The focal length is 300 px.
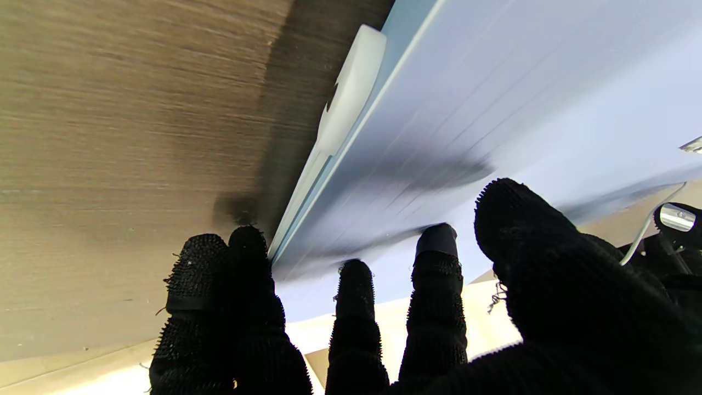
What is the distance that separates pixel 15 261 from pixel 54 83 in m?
0.116

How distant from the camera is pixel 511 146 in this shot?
9.8 centimetres

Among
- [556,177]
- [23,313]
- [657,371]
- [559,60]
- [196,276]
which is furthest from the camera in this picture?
[23,313]

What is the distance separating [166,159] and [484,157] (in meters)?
0.104

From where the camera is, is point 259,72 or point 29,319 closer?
point 259,72

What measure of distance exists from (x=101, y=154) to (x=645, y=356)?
0.132 m

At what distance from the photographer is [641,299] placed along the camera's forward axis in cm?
4.9

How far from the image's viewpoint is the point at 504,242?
2.86 inches

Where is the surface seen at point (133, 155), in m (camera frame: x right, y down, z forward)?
(-0.065, -0.012, 0.091)

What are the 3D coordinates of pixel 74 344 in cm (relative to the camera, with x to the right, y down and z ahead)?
(-26.8, 14.6, 29.0)

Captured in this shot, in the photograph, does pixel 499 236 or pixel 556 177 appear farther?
pixel 556 177

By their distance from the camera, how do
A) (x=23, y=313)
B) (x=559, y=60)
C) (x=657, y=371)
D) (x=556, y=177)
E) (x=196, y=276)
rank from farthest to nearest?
(x=23, y=313), (x=556, y=177), (x=196, y=276), (x=559, y=60), (x=657, y=371)

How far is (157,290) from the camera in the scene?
206mm

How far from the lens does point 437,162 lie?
3.75 inches

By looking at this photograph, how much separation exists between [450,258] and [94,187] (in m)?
0.139

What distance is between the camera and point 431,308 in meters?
0.121

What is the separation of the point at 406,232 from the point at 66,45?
12.5cm

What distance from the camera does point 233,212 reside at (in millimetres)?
134

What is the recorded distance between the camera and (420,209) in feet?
0.397

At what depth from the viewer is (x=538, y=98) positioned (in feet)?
0.265

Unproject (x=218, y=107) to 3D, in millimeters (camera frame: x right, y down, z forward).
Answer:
(-35, -25, 83)

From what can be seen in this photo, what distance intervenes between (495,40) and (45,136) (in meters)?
0.113

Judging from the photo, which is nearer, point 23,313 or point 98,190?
point 98,190
